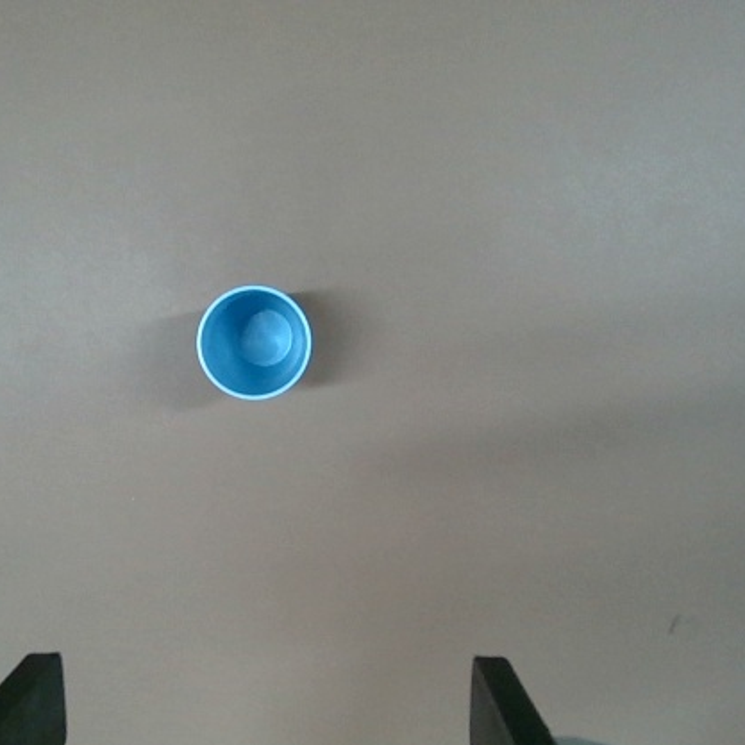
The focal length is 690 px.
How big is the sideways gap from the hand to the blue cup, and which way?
Best guess: 1.4 in left.
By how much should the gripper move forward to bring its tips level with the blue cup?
I'd say 16.0 in.
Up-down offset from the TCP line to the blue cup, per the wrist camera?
Offset is 4.1 in up.
